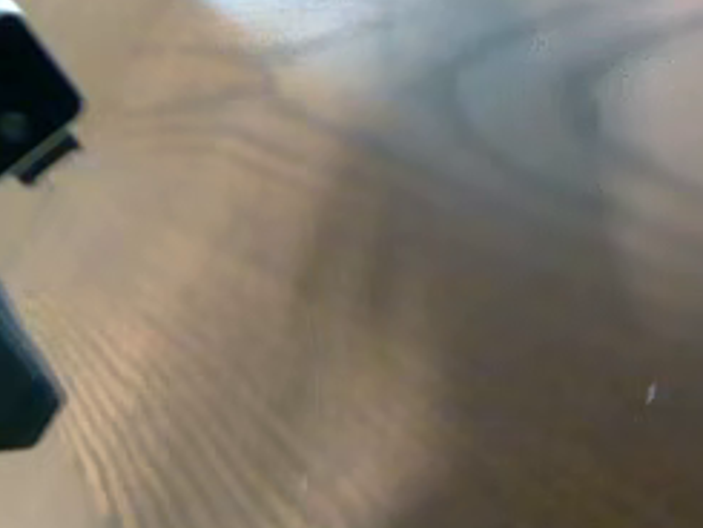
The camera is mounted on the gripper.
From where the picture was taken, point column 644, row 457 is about 0.234 meters away.
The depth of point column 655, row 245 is 0.266 meters.
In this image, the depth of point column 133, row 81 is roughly 0.783 meters.
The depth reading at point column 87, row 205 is 0.717 meters.
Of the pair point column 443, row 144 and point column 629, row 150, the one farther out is point column 443, row 144.
